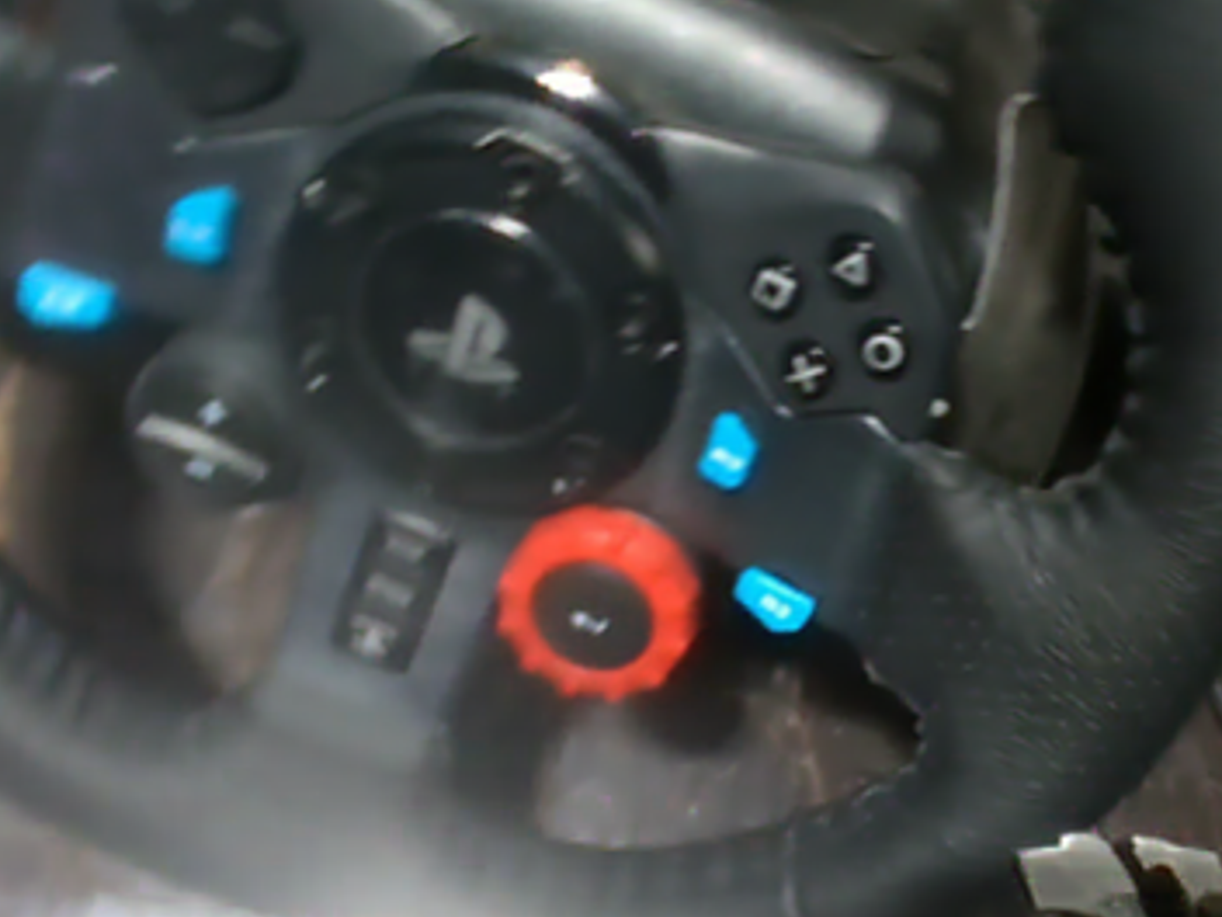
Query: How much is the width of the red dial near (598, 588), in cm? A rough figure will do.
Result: approx. 3 cm
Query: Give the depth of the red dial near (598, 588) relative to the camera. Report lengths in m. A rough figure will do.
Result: approx. 0.27 m
